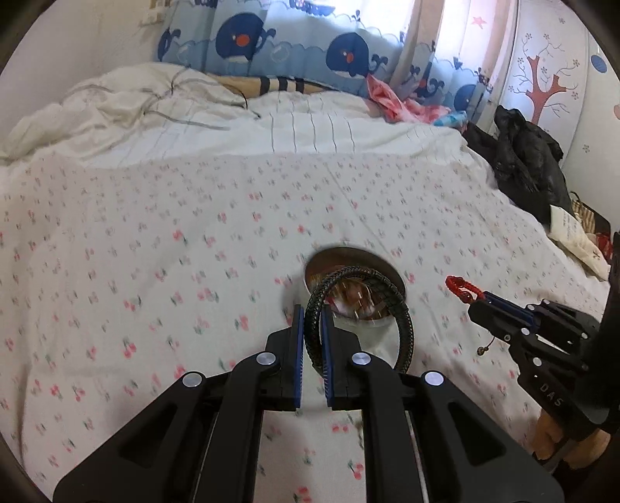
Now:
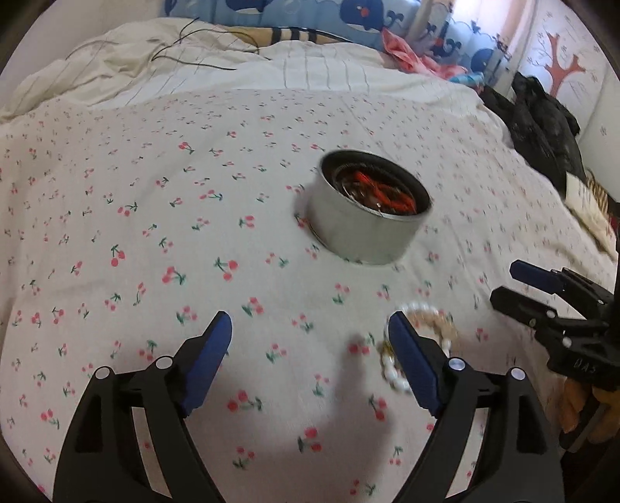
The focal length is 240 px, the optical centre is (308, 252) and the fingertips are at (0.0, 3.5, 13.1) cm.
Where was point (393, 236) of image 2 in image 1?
[369, 337]
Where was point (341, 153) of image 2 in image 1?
[324, 251]
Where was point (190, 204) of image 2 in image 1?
[189, 303]
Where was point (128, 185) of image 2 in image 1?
[130, 275]
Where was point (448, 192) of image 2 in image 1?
[428, 264]
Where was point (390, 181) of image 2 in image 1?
[370, 276]
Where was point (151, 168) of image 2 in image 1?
[149, 257]
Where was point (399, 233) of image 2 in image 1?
[374, 333]
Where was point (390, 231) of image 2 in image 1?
[366, 334]
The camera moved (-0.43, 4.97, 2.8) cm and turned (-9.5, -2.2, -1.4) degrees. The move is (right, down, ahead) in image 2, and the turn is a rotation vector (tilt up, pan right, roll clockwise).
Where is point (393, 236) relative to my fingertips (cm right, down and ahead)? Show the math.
Same point in image 1: (369, 337)
Lens distortion: too large to triangulate
Depth by eye ≈ 16.1 cm
Right of the camera ≈ 6.0 cm
Down from the camera ≈ -1.1 cm
From the fingertips = (right, down, depth) - fingertips = (6.0, -1.1, 16.1) - (0.0, 3.5, 13.1) = (6.0, -4.6, 3.0) cm
Between the fingers? no
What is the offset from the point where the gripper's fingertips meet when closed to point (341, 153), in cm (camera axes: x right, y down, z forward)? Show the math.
Same point in image 1: (324, 251)
Lens distortion: too large to triangulate
Depth by eye ≈ 20.0 cm
Right of the camera ≈ 3.0 cm
Down from the camera ≈ -8.9 cm
From the fingertips = (right, down, depth) - fingertips = (3.0, -8.9, 20.0) - (0.0, 3.5, 13.1) = (3.0, -12.4, 6.9) cm
Between the fingers? no
